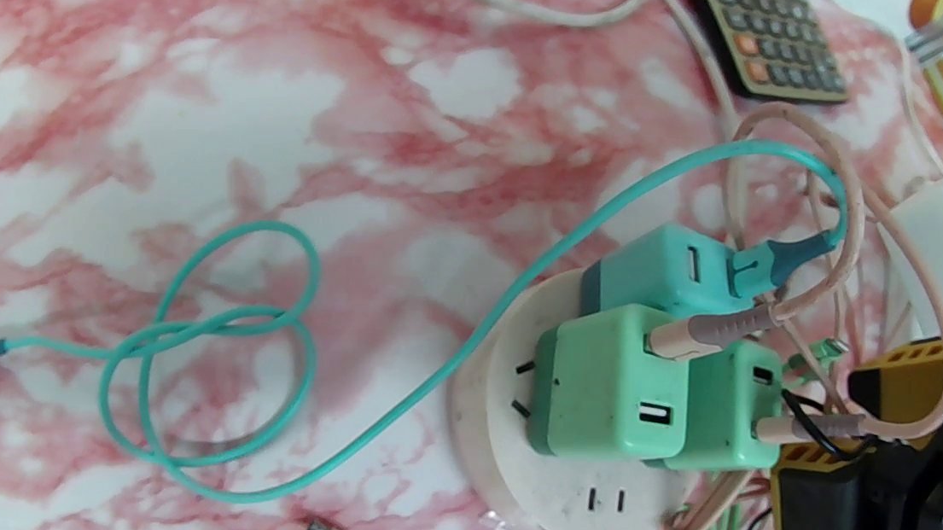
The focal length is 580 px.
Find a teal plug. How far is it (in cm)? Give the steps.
Pixel: (605, 398)
Opposite edges: (608, 311), (608, 459)
Apparent size = 459 - 311 = 148 px
True size ~ 4.2 cm
Depth = focal length * true size / apparent size = 580 * 4.2 / 148 = 16.5 cm
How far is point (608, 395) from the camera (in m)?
0.158
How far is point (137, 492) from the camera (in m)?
0.162
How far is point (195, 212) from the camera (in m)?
0.187
